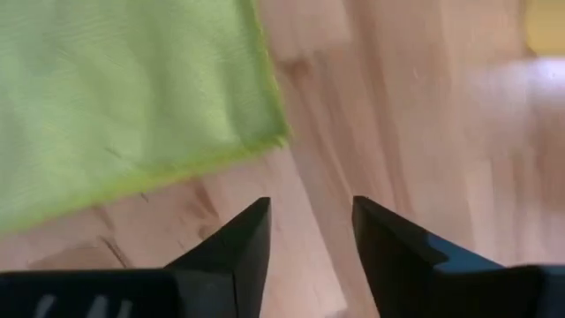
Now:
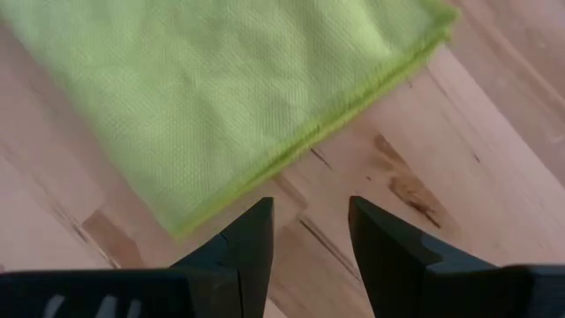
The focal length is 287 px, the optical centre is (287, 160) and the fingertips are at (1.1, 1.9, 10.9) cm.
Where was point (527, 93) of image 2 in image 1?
[331, 191]
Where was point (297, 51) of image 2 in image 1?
[142, 102]
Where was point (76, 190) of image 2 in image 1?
out of view
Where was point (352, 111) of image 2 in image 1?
[182, 171]
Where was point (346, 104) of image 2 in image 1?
[177, 164]
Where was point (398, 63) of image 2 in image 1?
[235, 148]
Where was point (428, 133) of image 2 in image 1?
[244, 201]
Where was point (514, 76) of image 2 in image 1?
[327, 173]
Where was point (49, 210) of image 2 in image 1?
out of view
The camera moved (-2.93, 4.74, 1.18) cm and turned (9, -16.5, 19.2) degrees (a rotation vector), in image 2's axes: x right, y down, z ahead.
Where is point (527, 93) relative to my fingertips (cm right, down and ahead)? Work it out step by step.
In image 1: (331, 191)
Lens distortion: small
Without the rotation = (331, 191) rotated by (-9, 16.5, -19.2) degrees = (441, 209)
Shift in y = 209 - 93 = 116 px
Pixels from centre = 209 - 160 = 49 px
Depth = (focal length * move down - pixels from centre * move ahead) / shift = (287 * 4.74 - 49 * 1.18) / 116 = (1360.38 - 57.82) / 116 = 1302.56 / 116 = 11.2 cm
Right of the camera: about 9.5 cm
Down from the camera: about -2.7 cm
Offset = (right, down, depth) - fingertips = (9.5, -2.7, 11.2) - (1.1, 1.9, 10.9) = (8.4, -4.6, 0.3) cm
Is that point where the fingertips would close? no
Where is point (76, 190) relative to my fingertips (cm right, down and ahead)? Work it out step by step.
In image 1: out of view, so can't triangulate
Depth: about 13.2 cm
Right of the camera = (x - centre x) * depth / focal length = (76 - 287) * 13.2 / 287 = -9.7 cm
Down from the camera = (y - centre y) * depth / focal length = (190 - 160) * 13.2 / 287 = 1.4 cm
Offset = (right, down, depth) - fingertips = (-9.7, 1.4, 13.2) - (1.1, 1.9, 10.9) = (-10.8, -0.5, 2.3) cm
Is that point where the fingertips would close? no
